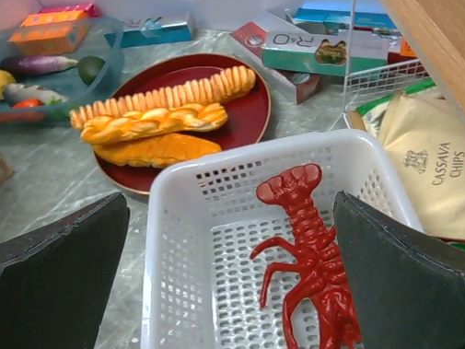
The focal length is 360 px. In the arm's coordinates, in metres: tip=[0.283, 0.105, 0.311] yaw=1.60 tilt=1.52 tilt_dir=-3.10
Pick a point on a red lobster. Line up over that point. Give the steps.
Red lobster: pixel (308, 241)
Where the gripper would land: (293, 335)
Gap right in the picture ≈ 0.027 m
Gap up in the picture ≈ 0.091 m
Picture right, in the arm's axes = (cos(yaw), sin(yaw)) = (cos(1.60), sin(1.60)) = (-0.029, 1.000)
Picture up, in the arm's axes = (-sin(yaw), cos(yaw)) = (-1.000, -0.029)
Move = gap right * picture right + gap up * picture up = 0.027 * (-0.029, 1.000) + 0.091 * (-1.000, -0.029) = (-0.092, 0.024) m
Goal = tip + move = (0.283, 0.105) + (-0.092, 0.024) = (0.191, 0.129) m
Length of the move = sqrt((-0.092)^2 + 0.024^2) = 0.095 m
Lined up before moving (within 0.02 m)? 0.095 >= 0.02, so no
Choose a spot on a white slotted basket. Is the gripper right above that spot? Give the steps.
White slotted basket: pixel (161, 241)
Where the gripper would land: (293, 335)
Gap right in the picture ≈ -0.126 m
Gap up in the picture ≈ 0.082 m
Picture right, in the arm's axes = (cos(yaw), sin(yaw)) = (cos(1.60), sin(1.60)) = (-0.029, 1.000)
Picture up, in the arm's axes = (-sin(yaw), cos(yaw)) = (-1.000, -0.029)
Move = gap right * picture right + gap up * picture up = -0.126 * (-0.029, 1.000) + 0.082 * (-1.000, -0.029) = (-0.078, -0.128) m
Goal = tip + move = (0.283, 0.105) + (-0.078, -0.128) = (0.205, -0.023) m
Length of the move = sqrt((-0.078)^2 + (-0.128)^2) = 0.150 m
Lined up (within 0.02 m)? 0.150 >= 0.02, so no
